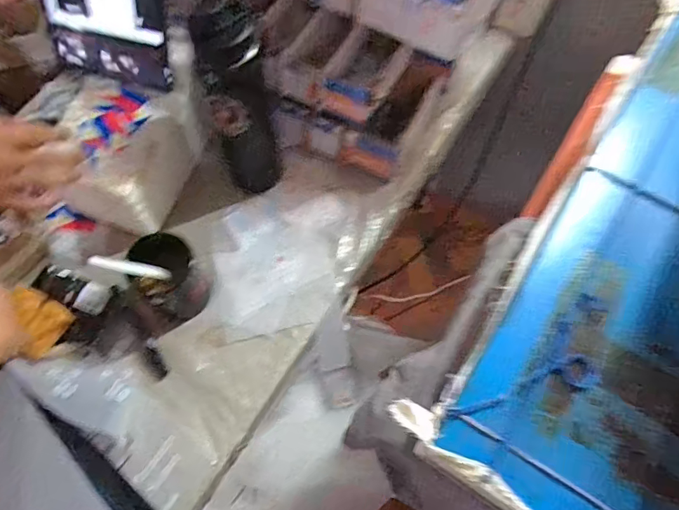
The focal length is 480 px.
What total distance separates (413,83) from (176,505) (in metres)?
0.617

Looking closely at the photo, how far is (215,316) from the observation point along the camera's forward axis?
63.2 centimetres

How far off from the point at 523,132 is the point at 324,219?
1.987 ft

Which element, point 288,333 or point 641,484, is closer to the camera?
point 641,484

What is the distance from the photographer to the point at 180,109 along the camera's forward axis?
26.21 inches

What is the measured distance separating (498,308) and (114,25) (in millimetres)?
566

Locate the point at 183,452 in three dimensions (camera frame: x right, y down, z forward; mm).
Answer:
(-187, 237, 557)

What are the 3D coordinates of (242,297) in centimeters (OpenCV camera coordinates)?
(-13.2, 5.8, 64.1)

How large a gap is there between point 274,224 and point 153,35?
284 millimetres

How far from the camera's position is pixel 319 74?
2.138ft

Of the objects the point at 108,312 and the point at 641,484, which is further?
the point at 108,312

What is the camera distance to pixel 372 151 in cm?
69.3

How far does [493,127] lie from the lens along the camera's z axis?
1105 millimetres

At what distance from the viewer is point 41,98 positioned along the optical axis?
2.636 ft

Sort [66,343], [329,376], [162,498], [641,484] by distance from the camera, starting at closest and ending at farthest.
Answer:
[641,484]
[162,498]
[66,343]
[329,376]

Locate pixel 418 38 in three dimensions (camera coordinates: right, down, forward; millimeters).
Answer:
(95, -259, 588)

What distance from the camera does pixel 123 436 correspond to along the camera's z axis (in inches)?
22.22

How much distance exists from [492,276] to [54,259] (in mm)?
597

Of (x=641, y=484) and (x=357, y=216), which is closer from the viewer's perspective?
(x=641, y=484)

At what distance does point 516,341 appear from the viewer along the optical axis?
15.40 inches

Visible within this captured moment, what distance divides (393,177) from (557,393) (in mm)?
433

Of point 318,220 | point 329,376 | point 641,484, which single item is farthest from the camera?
point 329,376

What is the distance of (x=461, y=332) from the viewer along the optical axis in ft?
1.588
